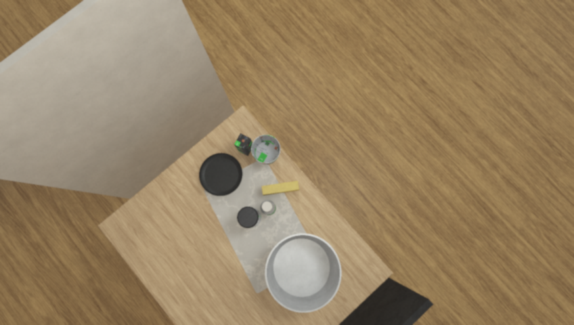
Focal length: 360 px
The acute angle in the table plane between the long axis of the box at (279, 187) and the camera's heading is 82 degrees.
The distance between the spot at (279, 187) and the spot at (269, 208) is 12 cm.
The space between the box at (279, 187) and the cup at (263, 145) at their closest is 7 cm.
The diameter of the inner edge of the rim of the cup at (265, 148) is 9 cm.
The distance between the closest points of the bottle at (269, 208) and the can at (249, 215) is 1 cm.
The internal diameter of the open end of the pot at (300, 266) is 22 cm.
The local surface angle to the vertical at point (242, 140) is 90 degrees.
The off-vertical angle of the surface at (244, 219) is 90 degrees.
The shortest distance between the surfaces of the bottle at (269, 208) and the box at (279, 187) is 2 cm.
